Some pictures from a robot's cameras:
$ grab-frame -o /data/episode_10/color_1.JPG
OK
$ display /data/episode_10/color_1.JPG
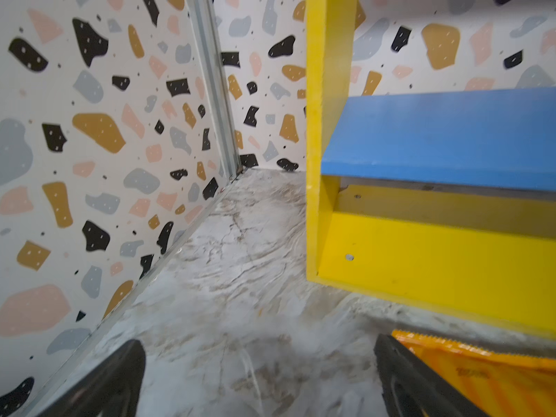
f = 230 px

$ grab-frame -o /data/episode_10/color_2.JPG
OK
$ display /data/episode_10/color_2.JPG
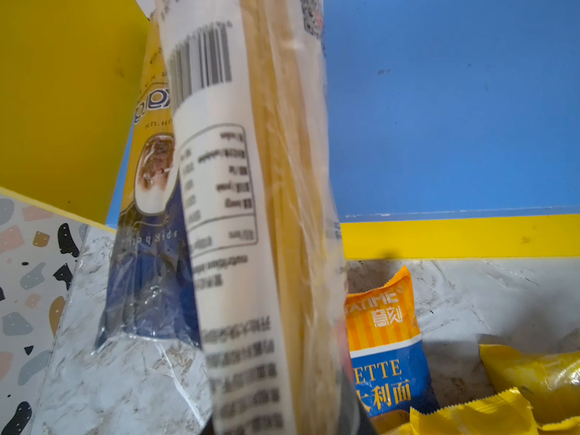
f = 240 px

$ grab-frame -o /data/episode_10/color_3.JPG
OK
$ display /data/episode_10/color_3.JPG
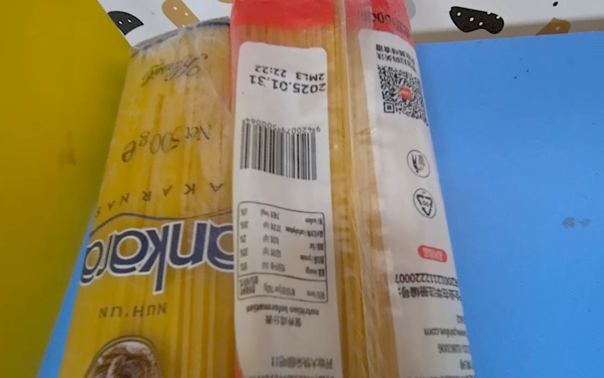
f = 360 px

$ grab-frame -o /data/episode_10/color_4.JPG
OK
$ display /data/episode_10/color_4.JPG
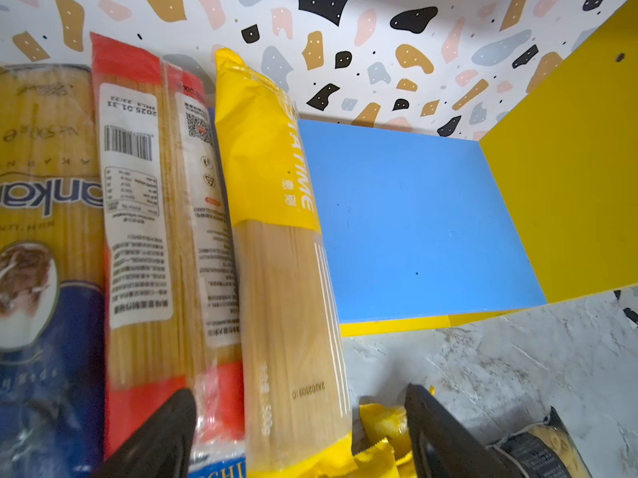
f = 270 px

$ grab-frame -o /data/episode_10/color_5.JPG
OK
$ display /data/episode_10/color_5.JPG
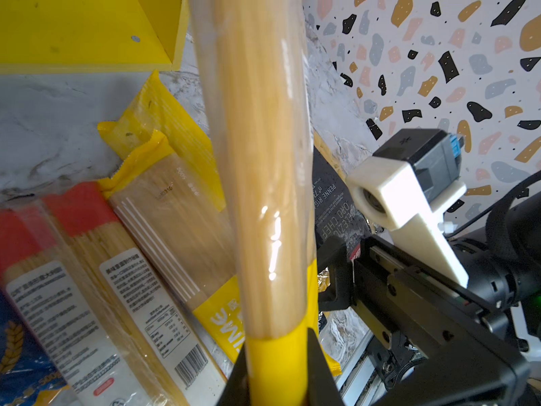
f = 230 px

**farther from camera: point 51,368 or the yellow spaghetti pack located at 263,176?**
My answer is point 51,368.

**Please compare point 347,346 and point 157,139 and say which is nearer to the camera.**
Point 157,139 is closer.

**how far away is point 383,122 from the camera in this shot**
591 mm from the camera.

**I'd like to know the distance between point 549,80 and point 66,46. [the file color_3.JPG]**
~219 mm

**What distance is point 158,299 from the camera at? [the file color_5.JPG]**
Depth: 211 mm.

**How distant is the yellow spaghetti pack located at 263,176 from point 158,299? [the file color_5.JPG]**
Straight line: 209 mm.

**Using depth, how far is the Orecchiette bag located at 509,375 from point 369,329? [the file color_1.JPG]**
About 94 mm.

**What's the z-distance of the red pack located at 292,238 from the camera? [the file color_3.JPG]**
I'd estimate 114 mm.

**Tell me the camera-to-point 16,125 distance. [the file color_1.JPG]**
Depth: 211 mm.

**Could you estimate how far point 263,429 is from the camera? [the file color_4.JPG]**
It's about 134 mm away.

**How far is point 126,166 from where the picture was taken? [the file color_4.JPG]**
Depth: 167 mm.

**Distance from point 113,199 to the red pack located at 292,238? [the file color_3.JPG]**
approx 86 mm

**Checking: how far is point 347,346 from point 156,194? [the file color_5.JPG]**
309 mm

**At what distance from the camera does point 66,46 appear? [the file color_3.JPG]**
Point 66,46 sits about 184 mm away.

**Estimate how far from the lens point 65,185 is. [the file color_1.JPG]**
Around 252 mm.

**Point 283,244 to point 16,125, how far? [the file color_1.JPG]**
310 mm

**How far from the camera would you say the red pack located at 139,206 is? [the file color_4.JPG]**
Looks like 160 mm.

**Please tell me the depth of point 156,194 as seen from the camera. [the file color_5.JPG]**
That's 229 mm.

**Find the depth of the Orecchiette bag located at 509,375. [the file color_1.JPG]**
I'd estimate 148 mm.

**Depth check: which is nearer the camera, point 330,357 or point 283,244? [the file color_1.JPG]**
Closer: point 330,357

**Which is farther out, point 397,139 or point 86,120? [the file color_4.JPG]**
It's point 397,139.

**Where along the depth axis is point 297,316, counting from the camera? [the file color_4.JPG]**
Depth: 169 mm.

